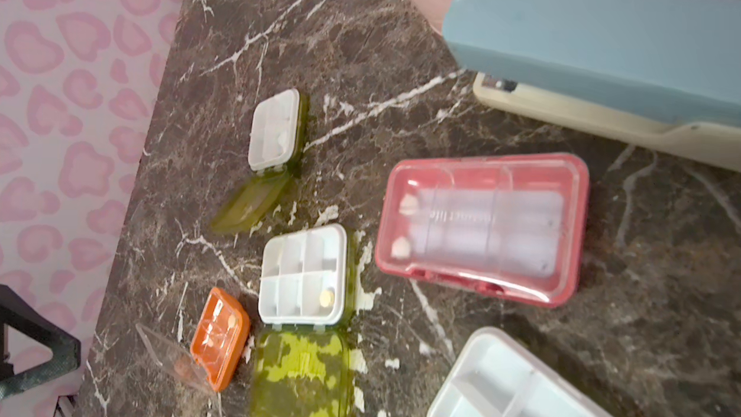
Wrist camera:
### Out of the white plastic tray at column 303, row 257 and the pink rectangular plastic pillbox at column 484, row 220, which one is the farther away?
white plastic tray

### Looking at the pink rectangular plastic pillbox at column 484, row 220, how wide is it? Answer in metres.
0.066

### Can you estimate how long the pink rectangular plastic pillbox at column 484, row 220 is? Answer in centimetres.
11.3

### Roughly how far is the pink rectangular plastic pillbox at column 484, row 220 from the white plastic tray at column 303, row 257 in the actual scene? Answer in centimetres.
13.7

